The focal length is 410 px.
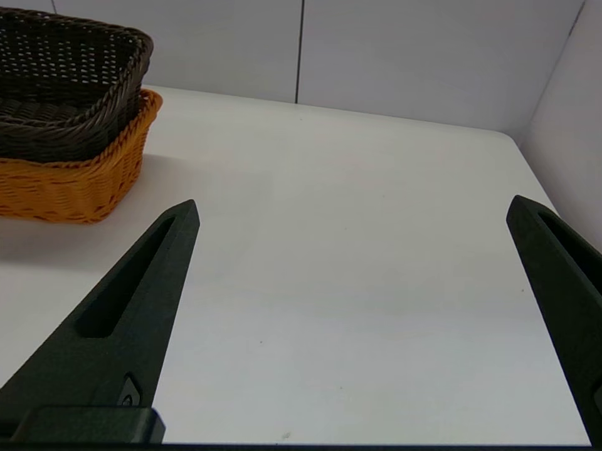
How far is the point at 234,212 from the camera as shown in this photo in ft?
1.357

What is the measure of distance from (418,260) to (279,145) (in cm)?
25.4

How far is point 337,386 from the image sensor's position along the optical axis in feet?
0.880

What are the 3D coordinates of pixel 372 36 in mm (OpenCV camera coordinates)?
(103, -270, 574)

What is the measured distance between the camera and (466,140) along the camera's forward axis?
0.585 m

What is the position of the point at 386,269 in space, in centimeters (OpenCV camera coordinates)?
(7.7, 3.9, 36.1)

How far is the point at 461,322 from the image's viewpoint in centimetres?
31.8

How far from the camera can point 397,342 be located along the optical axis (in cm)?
29.8

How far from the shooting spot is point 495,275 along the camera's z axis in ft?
1.188

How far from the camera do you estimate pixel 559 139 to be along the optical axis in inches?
21.08

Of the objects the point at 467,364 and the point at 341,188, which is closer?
the point at 467,364

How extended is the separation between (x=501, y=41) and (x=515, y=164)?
17.6 cm

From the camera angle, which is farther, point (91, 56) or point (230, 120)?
point (230, 120)

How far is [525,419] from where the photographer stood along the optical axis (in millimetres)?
256

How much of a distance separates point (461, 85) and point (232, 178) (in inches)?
14.99

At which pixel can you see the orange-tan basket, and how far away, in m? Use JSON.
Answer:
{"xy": [32, 184], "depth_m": 0.355}

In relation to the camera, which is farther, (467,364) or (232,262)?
(232,262)

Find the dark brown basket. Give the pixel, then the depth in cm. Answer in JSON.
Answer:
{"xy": [26, 82], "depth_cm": 49.6}

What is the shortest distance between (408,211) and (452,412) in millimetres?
224
